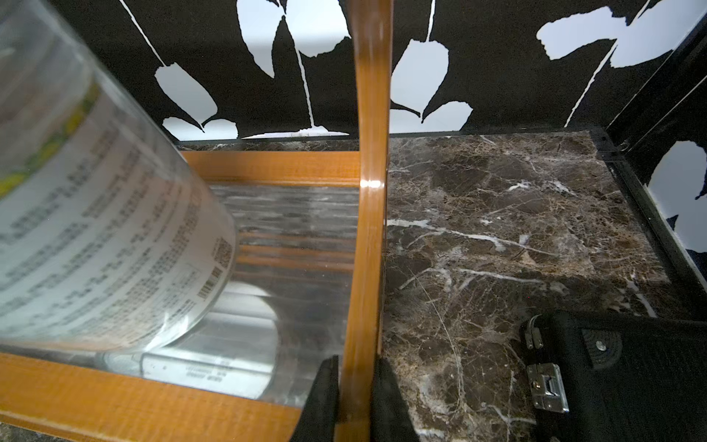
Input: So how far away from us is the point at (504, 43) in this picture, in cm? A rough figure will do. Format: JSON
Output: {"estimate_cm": 30}
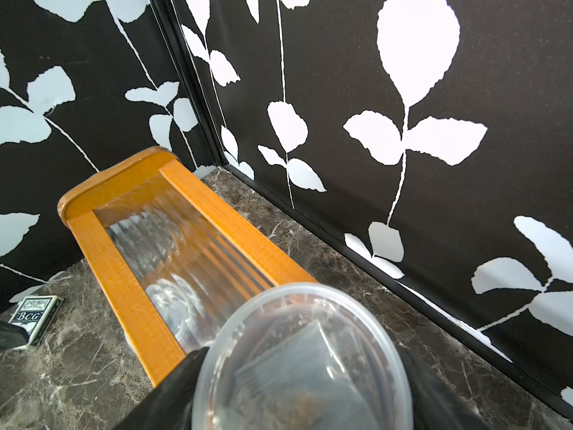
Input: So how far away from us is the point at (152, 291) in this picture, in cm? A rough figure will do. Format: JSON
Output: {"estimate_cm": 17}
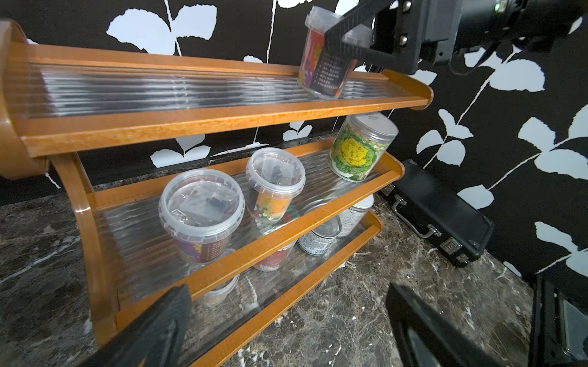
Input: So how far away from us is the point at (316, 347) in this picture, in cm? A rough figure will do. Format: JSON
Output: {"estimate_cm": 32}
